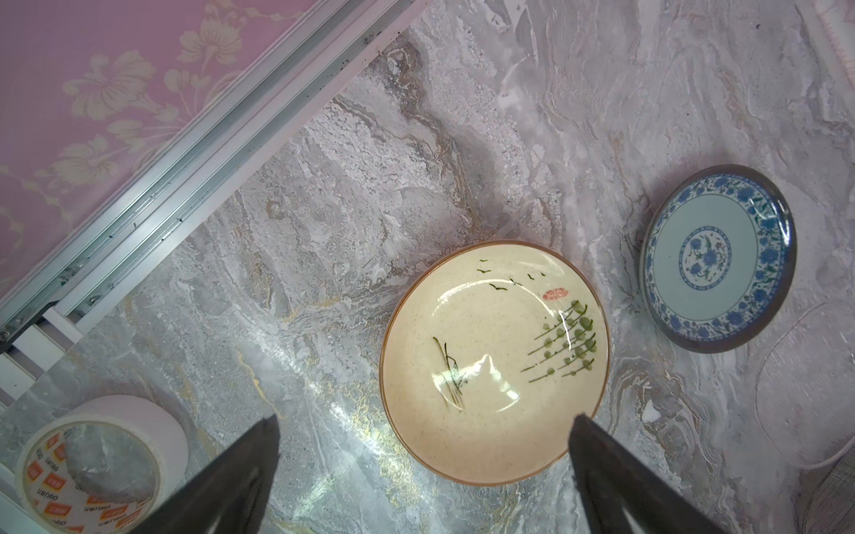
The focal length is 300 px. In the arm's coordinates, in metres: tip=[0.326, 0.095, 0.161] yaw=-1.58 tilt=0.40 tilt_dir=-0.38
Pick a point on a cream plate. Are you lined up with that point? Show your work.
Cream plate: at (494, 358)
Where the gripper would land: (398, 322)
Offset right in the image ≈ 0.080 m
Offset up in the image ≈ -0.038 m
Image right, in the arm's axes = (cos(yaw), sin(yaw)) = (cos(-1.58), sin(-1.58)) = (-0.009, -1.000)
Image up, in the arm's axes = (-sin(yaw), cos(yaw)) = (1.000, -0.009)
Move = offset right × image right + offset up × image up = 0.080 × (-0.009, -1.000) + (-0.038) × (1.000, -0.009) = (-0.039, -0.080) m
New position = tip + move = (0.326, 0.095) + (-0.039, -0.080) = (0.287, 0.015) m
Distance to move = √((-0.039)² + (-0.080)²) = 0.089 m
Lined up (within 0.02 m)? 0.089 ≥ 0.02, so no
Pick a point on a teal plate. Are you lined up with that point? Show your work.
Teal plate: at (717, 268)
Where the gripper would land: (398, 322)
Offset right in the image ≈ 0.292 m
Offset up in the image ≈ 0.030 m
Image right, in the arm's axes = (cos(yaw), sin(yaw)) = (cos(-1.58), sin(-1.58)) = (-0.009, -1.000)
Image up, in the arm's axes = (-sin(yaw), cos(yaw)) = (1.000, -0.009)
Move = offset right × image right + offset up × image up = 0.292 × (-0.009, -1.000) + 0.030 × (1.000, -0.009) = (0.027, -0.292) m
New position = tip + move = (0.326, 0.095) + (0.027, -0.292) = (0.353, -0.197) m
Distance to move = √(0.027² + (-0.292)²) = 0.293 m
Lined up (within 0.02 m)? 0.293 ≥ 0.02, so no
